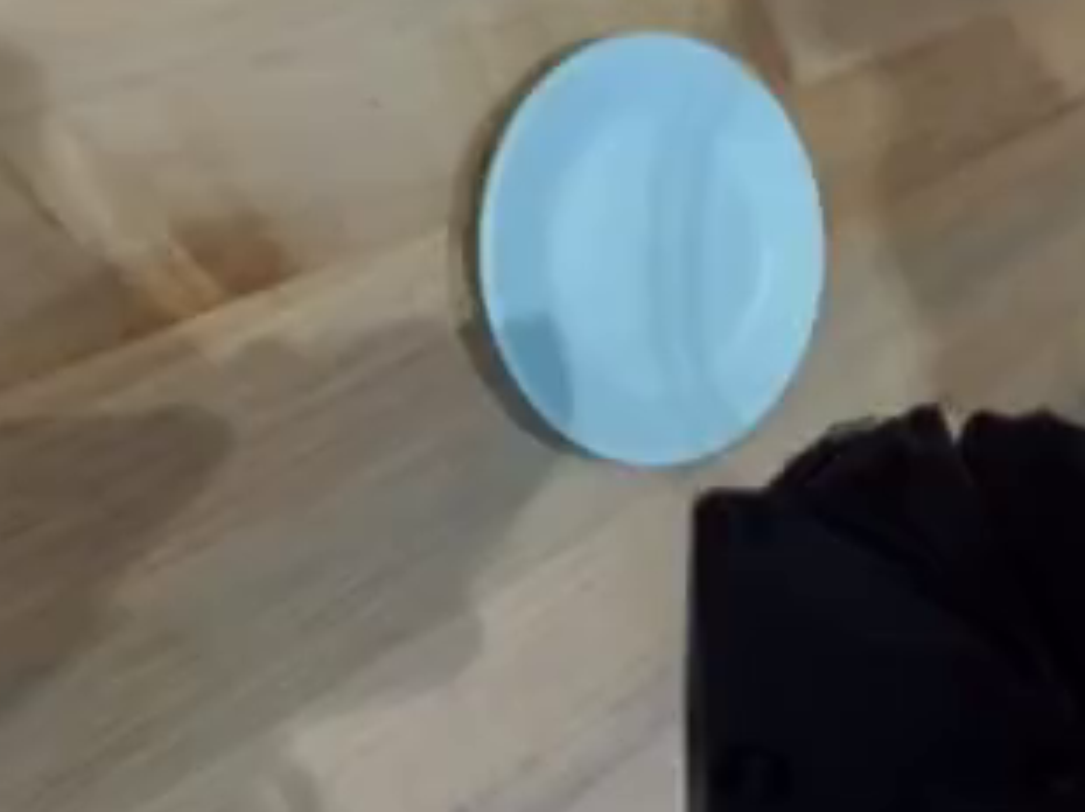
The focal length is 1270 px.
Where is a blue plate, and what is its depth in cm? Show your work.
Pixel: (652, 239)
Edges: (652, 33), (652, 463)
Apparent size = 463 - 33 = 430 px
Physical size ~ 11.4 cm
Distance = focal length * physical size / apparent size = 1270 * 11.4 / 430 = 33.7 cm
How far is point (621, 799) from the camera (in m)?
0.35
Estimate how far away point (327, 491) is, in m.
0.29
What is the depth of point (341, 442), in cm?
29.3
